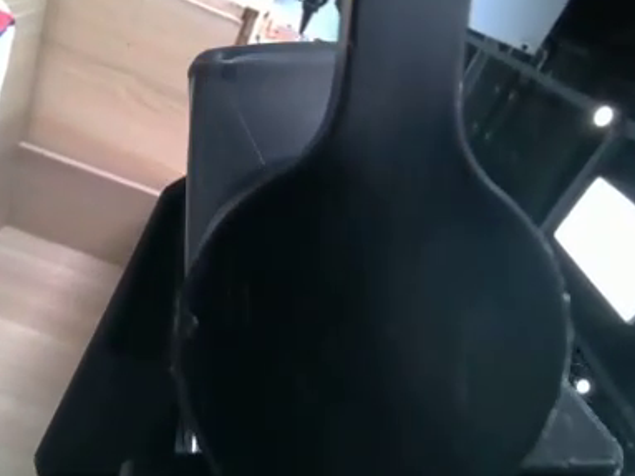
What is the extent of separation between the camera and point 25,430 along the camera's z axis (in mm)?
541

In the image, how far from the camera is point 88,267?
0.78m

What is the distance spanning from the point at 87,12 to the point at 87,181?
0.23 m

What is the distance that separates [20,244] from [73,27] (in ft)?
1.07

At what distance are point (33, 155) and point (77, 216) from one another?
10.8 cm

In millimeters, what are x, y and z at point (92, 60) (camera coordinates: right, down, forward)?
(-305, -242, 695)

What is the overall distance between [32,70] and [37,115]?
0.07 metres

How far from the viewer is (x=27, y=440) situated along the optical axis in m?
0.53

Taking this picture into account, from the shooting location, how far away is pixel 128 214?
0.76 metres

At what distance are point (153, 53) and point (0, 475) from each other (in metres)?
0.53

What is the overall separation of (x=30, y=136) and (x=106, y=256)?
0.681 feet

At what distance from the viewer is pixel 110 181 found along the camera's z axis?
0.74 m

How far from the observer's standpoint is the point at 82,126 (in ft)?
2.40

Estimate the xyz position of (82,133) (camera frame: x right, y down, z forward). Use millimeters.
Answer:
(-336, -150, 736)

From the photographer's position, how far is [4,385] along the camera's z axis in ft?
1.87

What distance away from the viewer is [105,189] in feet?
2.45

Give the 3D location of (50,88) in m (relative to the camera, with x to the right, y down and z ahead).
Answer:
(-0.369, -0.208, 0.704)

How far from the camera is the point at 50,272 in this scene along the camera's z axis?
739 mm
